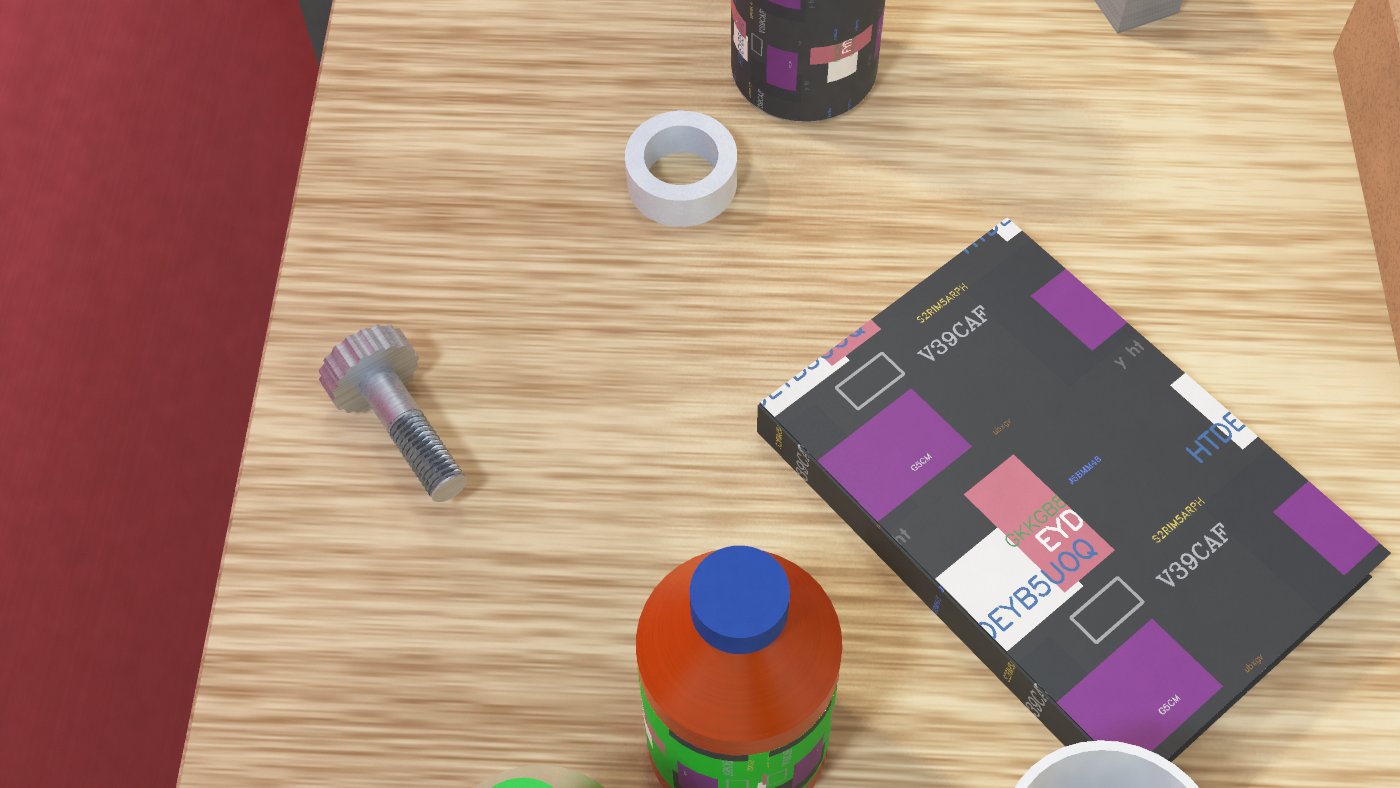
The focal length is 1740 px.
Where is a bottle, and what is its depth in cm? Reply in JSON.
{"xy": [738, 672], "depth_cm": 53.0}
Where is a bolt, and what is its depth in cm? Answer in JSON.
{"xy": [382, 388], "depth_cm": 68.1}
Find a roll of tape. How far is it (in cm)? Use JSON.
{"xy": [681, 139], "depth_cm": 76.2}
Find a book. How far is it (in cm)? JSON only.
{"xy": [1068, 498], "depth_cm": 65.8}
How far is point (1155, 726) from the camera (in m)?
0.61
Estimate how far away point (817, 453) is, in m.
0.67
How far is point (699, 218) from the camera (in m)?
0.75
